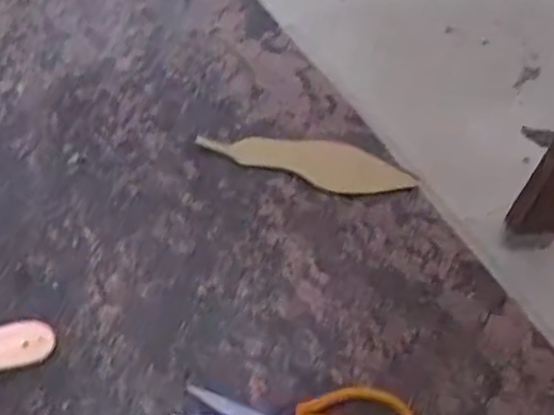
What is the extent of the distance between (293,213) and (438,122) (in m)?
0.480

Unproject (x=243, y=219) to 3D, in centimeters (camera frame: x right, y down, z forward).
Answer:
(-3.8, 1.4, 82.5)

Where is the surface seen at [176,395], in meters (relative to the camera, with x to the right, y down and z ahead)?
(-0.093, 0.174, 0.667)

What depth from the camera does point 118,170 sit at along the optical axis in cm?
87.3

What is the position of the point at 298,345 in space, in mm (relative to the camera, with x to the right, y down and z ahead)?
(21, 136, 716)

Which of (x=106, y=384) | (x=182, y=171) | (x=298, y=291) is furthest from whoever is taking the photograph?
(x=182, y=171)

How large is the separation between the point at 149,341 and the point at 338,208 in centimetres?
26.1

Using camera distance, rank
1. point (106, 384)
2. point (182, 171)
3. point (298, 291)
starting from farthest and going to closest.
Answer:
point (182, 171) > point (298, 291) > point (106, 384)

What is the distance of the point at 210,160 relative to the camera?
88.1 cm

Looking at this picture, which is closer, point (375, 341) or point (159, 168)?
point (375, 341)

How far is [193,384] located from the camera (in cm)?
67.5

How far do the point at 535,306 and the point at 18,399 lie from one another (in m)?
0.514

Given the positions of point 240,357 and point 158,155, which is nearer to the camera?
point 240,357

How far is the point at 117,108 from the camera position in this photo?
95.5 cm

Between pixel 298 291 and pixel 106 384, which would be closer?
pixel 106 384

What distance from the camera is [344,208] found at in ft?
2.722

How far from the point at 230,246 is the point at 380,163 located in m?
0.217

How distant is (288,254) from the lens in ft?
2.617

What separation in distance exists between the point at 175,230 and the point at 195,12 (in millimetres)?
486

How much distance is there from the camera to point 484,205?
4.521 ft

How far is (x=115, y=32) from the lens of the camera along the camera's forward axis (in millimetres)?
1106

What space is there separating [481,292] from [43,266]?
0.468m

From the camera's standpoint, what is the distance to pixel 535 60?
3.284 feet
